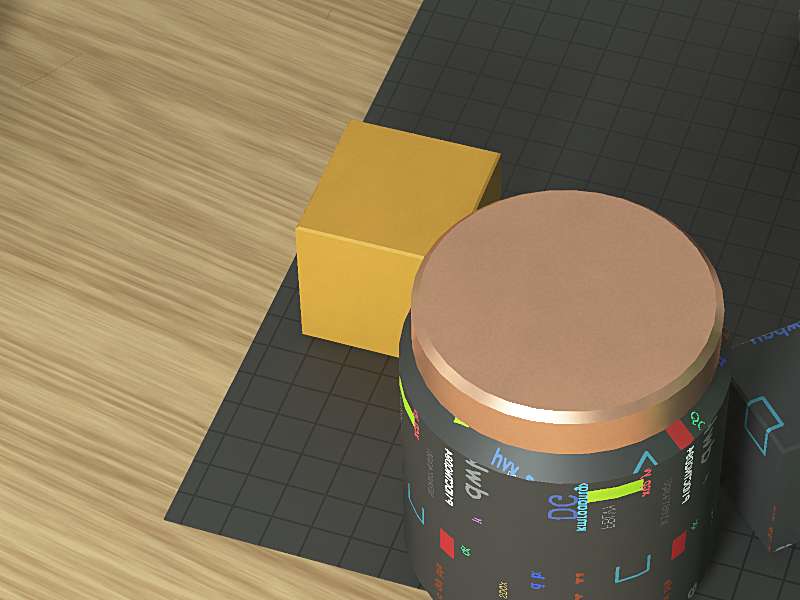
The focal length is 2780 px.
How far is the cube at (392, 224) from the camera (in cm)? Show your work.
Real span: about 6.3 cm
Edge pixels: (335, 341), (435, 139)
Span in pixels = sqrt((435 - 335)^2 + (341 - 139)^2) = 225 px
Depth = focal length * real span / span in pixels = 2780 * 6.3 / 225 = 77.8 cm
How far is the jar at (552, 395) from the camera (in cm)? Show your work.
Real span: about 7.8 cm
Edge pixels: (400, 395), (728, 395)
Span in pixels = 728 - 400 = 328 px
Depth = focal length * real span / span in pixels = 2780 * 7.8 / 328 = 66.1 cm
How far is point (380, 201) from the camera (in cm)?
75.1
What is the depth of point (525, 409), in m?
0.636
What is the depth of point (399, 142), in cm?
76.6
